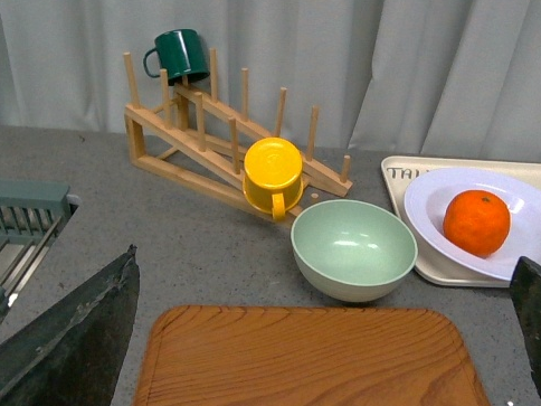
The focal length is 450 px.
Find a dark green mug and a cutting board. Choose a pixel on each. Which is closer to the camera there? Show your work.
Dark green mug: at (177, 47), depth ≈ 65.8 cm
Cutting board: at (234, 377), depth ≈ 38.8 cm
Comparison: 38.8 < 65.8
Closer to the camera: cutting board
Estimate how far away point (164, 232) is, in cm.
56.2
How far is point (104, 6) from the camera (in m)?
0.659
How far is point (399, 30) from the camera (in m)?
0.645
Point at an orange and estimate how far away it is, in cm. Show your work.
Position in the image: (477, 217)
Edge pixels: (464, 248), (491, 193)
Size in the image = √((491 − 464)² + (248 − 193)²) = 61 px
Real size ≈ 7.4 cm
Depth = focal length × real size / size in the image = 450 × 7.4 / 61 = 54.6 cm
